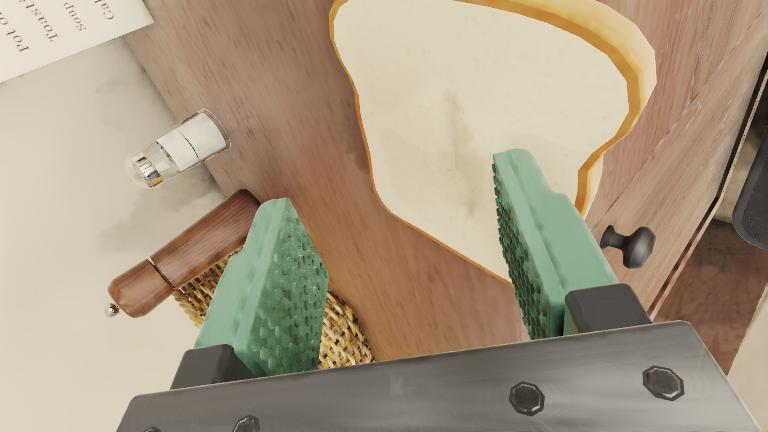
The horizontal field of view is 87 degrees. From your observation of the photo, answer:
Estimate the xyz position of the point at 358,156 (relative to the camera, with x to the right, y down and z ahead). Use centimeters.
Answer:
(-1.4, -3.3, 22.7)

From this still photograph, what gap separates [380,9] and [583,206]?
89 mm

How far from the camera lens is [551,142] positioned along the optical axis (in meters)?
0.117

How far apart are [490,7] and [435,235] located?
0.357 feet

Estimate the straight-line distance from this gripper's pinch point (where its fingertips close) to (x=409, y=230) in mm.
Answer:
107

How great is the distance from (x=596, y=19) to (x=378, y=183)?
123mm

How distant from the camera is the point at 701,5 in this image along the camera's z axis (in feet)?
0.958

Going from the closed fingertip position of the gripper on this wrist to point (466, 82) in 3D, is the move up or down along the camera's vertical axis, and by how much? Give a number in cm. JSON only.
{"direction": "up", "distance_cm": 4.2}

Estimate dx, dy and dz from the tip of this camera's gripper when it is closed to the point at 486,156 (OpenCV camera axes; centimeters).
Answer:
(2.9, -2.2, 0.5)

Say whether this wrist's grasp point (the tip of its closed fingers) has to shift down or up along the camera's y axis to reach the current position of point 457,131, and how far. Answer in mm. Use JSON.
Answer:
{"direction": "up", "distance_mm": 31}

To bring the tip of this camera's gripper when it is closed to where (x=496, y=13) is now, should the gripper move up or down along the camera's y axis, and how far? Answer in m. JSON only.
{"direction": "up", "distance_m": 0.053}

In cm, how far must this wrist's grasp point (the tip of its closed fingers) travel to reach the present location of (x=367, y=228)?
15.0

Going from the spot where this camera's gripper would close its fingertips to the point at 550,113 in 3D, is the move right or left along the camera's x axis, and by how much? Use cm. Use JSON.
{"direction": "right", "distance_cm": 4.0}

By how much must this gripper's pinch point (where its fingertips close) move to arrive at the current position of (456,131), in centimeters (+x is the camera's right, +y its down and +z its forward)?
(2.0, -3.1, 1.0)

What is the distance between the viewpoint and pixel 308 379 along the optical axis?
2.68 inches

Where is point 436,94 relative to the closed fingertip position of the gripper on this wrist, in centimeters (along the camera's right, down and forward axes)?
(1.2, -4.2, 0.4)

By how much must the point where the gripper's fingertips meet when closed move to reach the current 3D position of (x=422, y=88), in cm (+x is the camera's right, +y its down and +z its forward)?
(0.8, -4.5, 0.7)

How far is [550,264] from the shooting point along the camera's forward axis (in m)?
0.082

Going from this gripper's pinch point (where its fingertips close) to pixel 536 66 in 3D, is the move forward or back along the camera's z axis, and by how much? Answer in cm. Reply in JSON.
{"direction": "back", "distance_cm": 2.6}

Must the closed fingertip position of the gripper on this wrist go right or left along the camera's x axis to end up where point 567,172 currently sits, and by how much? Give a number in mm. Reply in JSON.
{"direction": "right", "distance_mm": 49}
